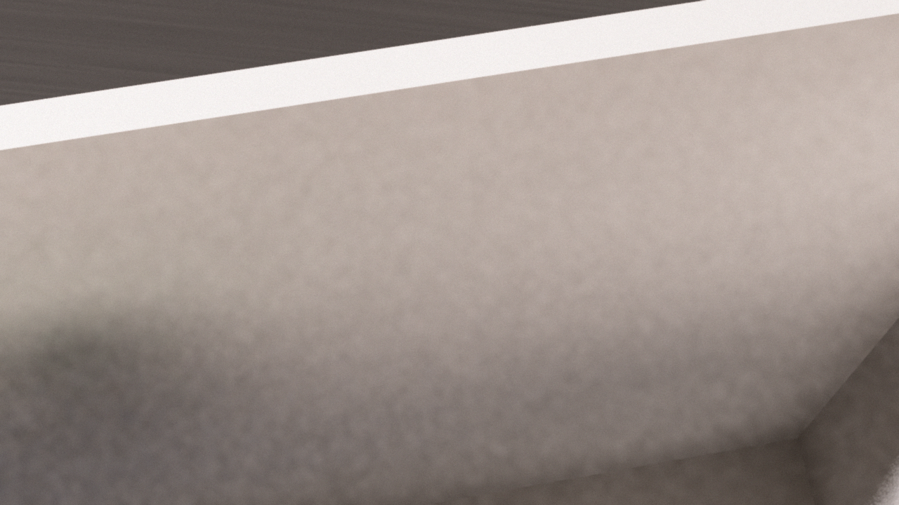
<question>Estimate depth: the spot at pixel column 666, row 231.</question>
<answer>It's about 44.4 centimetres away.</answer>
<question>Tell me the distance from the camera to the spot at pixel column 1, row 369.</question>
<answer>Maybe 43.8 centimetres.</answer>
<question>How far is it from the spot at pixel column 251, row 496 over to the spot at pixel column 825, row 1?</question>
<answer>Somewhere around 19.7 centimetres.</answer>
